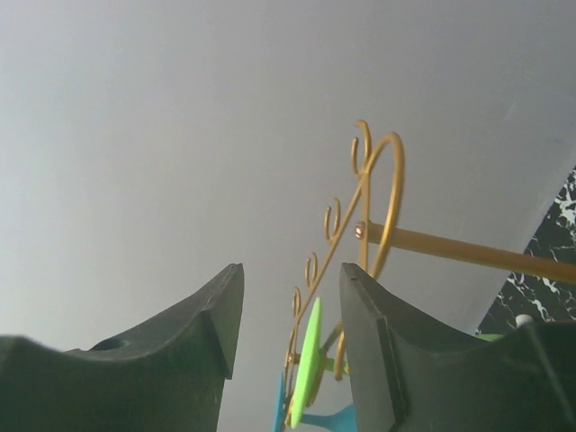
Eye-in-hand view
Question: Does the spot at [298, 255] sit beyond the 1000 millimetres mark from the camera?
Answer: Nope

Question: Estimate the camera's range to the spot at [117, 146]. (Unit: millimetres) No need to be exact.
Answer: Around 507 millimetres

Question: Looking at this photo, what's the depth of the spot at [127, 49] in millimetres? No need to be exact.
Answer: Around 445 millimetres

Question: How much distance separates the camera from the spot at [494, 88] in millimetres? No need to be exact.
Answer: Around 457 millimetres

Question: Distance from the spot at [127, 49] to the spot at [341, 220] in millimetres? No need to be exact.
Answer: Around 341 millimetres

Question: What's the camera depth reading for the spot at [294, 304] in millimetres? No need to be exact.
Answer: Around 624 millimetres

Question: What's the distance to the spot at [341, 220] from the camera position in millimetres? No need to be exact.
Answer: Around 552 millimetres

